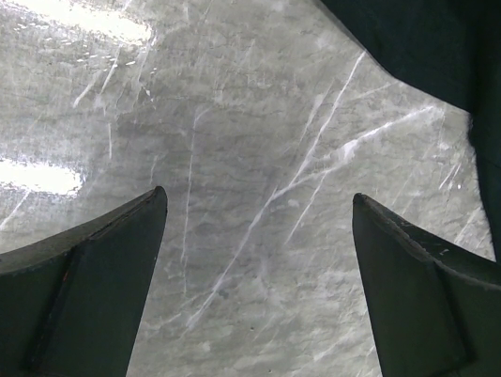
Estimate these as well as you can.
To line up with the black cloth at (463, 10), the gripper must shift right.
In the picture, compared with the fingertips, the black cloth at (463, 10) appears higher.
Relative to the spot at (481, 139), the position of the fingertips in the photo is lower.
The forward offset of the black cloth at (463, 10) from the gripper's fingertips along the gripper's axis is 0.182 m.
